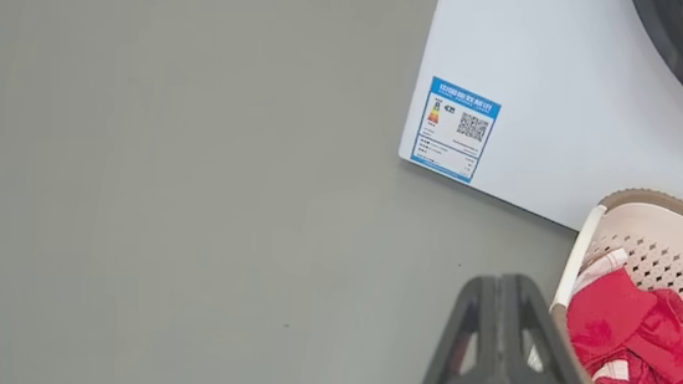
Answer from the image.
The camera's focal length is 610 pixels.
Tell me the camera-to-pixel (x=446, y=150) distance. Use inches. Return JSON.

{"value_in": 24.8}

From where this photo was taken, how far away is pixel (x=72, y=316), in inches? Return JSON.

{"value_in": 21.4}

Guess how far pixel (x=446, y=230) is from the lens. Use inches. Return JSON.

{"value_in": 24.8}

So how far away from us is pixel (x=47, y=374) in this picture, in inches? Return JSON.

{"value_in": 20.3}

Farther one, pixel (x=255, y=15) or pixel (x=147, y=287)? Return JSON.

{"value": "pixel (x=255, y=15)"}

